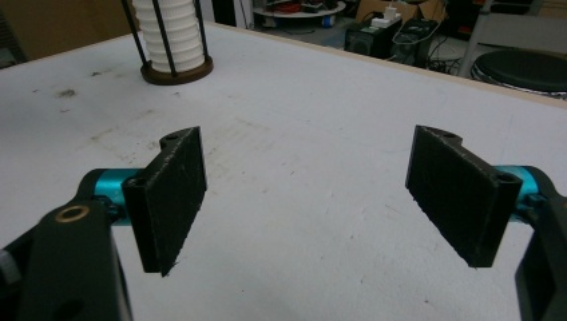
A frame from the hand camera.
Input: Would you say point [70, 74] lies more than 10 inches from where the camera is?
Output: Yep
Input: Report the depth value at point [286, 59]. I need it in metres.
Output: ~0.473 metres
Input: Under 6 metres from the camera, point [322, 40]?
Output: Yep
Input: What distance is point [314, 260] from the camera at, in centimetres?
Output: ~19.5 centimetres
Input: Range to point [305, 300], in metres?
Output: ~0.174 metres
